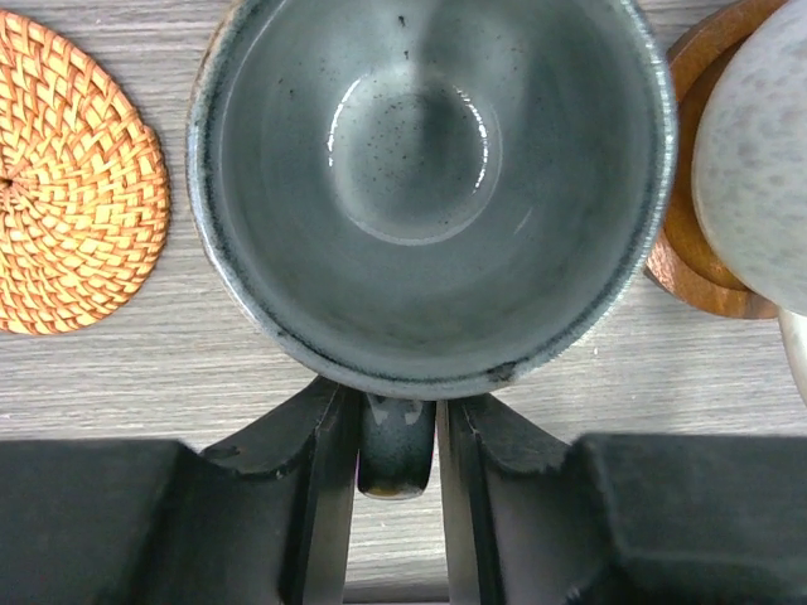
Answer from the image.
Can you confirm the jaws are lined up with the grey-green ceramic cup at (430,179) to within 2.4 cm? No
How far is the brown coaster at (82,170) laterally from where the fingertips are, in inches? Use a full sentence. Measured sideways from the fingers, the position of the brown coaster at (82,170) is 4.1 in left.
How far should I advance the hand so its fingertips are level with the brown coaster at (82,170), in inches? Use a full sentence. Along the gripper's pointing direction, the brown coaster at (82,170) lies ahead of the fingertips by 2.2 in.
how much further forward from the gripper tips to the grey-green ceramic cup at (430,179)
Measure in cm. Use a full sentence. Projected onto the approach axis, the distance from the fingertips to the grey-green ceramic cup at (430,179) comes to 1.8 cm.
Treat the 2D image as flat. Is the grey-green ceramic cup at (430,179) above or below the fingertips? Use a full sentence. In the 2D image, the grey-green ceramic cup at (430,179) is above the fingertips.
